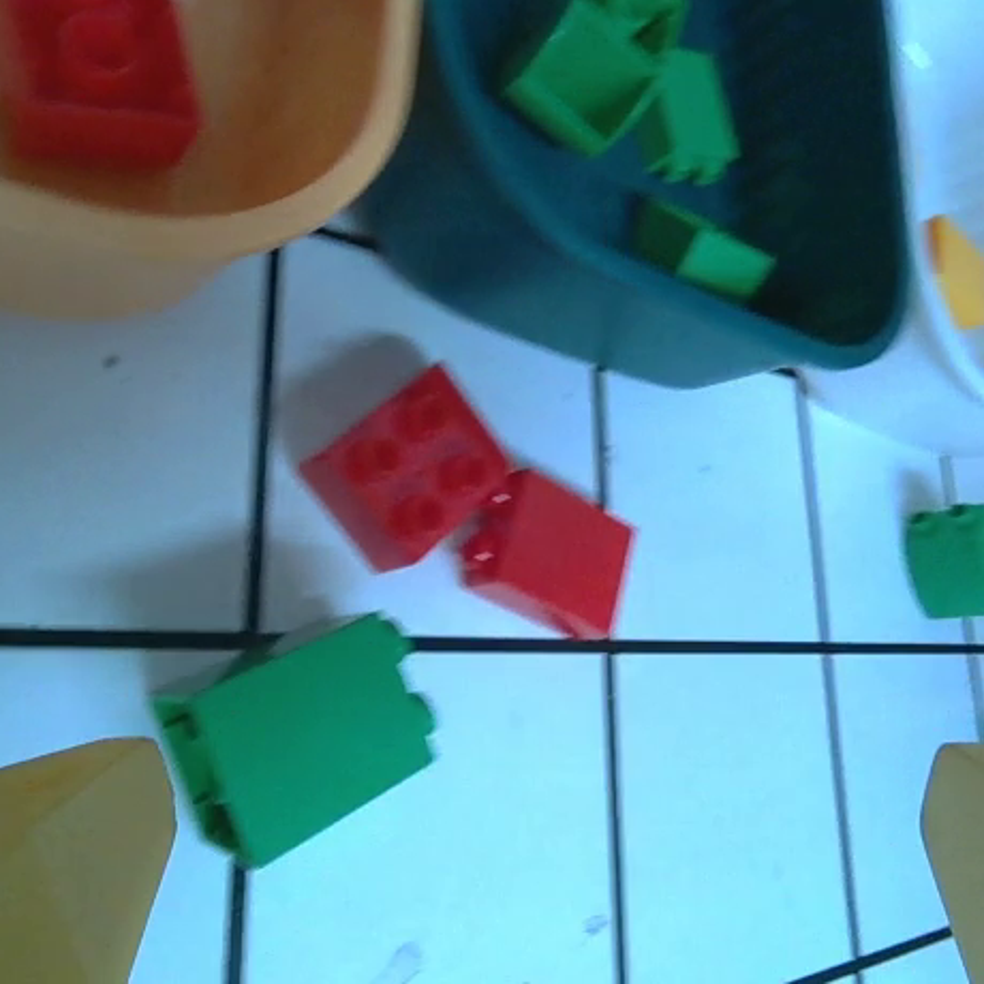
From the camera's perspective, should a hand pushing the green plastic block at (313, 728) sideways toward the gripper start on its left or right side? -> left
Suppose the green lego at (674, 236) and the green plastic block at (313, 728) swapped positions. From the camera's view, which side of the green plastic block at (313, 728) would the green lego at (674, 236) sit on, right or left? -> left
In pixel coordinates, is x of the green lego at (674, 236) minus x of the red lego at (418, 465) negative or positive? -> positive
